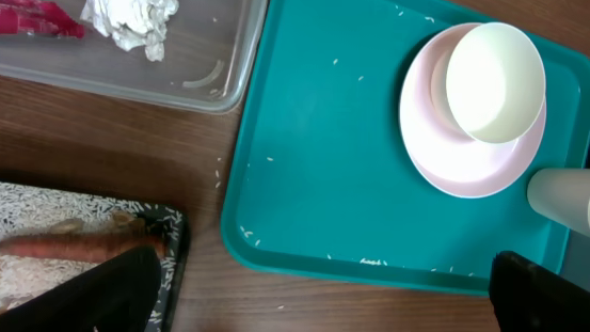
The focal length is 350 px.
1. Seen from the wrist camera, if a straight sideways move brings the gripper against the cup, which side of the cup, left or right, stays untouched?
right
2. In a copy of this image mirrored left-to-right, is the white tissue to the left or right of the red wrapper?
left
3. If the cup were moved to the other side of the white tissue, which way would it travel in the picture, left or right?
left
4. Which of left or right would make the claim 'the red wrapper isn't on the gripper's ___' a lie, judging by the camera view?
left
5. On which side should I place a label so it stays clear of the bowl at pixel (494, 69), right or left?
left
